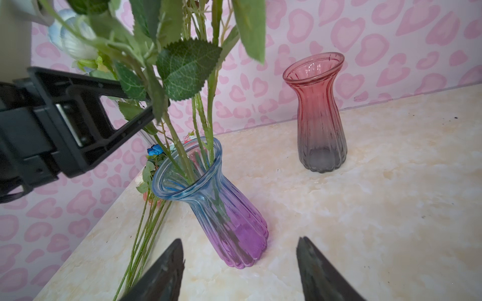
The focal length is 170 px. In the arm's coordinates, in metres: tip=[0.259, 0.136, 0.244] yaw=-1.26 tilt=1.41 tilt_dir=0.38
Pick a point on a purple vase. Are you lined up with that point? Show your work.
Purple vase: at (233, 223)
Going straight down, the gripper lands: below the image
Gap right in the image ≈ -0.059 m
Gap up in the image ≈ 0.097 m
Image right, in the arm's axes = (cos(yaw), sin(yaw)) = (cos(-1.26), sin(-1.26)) = (0.306, -0.952)
Image up, in the arm's axes = (-sin(yaw), cos(yaw)) = (0.952, 0.306)
Move = gap right * image right + gap up * image up = -0.059 * (0.306, -0.952) + 0.097 * (0.952, 0.306) = (0.074, 0.086) m
New position = tip + move = (0.259, 0.136) + (0.074, 0.086) = (0.333, 0.222) m
Distance to move = sqrt(0.074^2 + 0.086^2) = 0.113 m
Lined up (within 0.02 m)? 0.113 >= 0.02, so no
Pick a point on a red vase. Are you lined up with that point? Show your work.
Red vase: at (317, 136)
Going straight down, the gripper lands: below the image
Gap right in the image ≈ 0.114 m
Gap up in the image ≈ 0.245 m
Image right, in the arm's axes = (cos(yaw), sin(yaw)) = (cos(-1.26), sin(-1.26)) = (0.306, -0.952)
Image up, in the arm's axes = (-sin(yaw), cos(yaw)) = (0.952, 0.306)
Move = gap right * image right + gap up * image up = 0.114 * (0.306, -0.952) + 0.245 * (0.952, 0.306) = (0.268, -0.034) m
New position = tip + move = (0.259, 0.136) + (0.268, -0.034) = (0.527, 0.102) m
Distance to move = sqrt(0.268^2 + (-0.034)^2) = 0.270 m
Lined up (within 0.02 m)? 0.270 >= 0.02, so no
